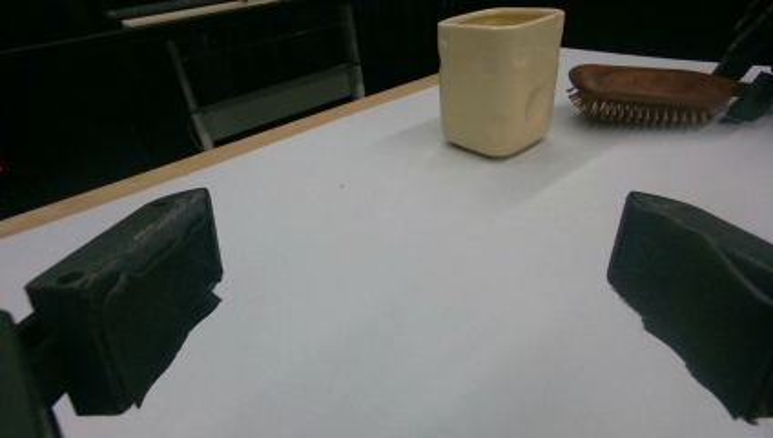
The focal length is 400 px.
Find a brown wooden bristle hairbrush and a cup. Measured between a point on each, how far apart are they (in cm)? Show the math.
Brown wooden bristle hairbrush: at (646, 95), depth ≈ 36.2 cm
Cup: at (498, 42), depth ≈ 29.4 cm
Offset across the image ≈ 15.7 cm
Depth offset = 36.2 - 29.4 = 6.8 cm
Total distance = √(offset across the image² + depth offset²) = √(15.7² + 6.8²) = 17.1 cm
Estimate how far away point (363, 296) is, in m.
0.23
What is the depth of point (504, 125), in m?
0.33
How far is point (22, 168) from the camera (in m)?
1.40
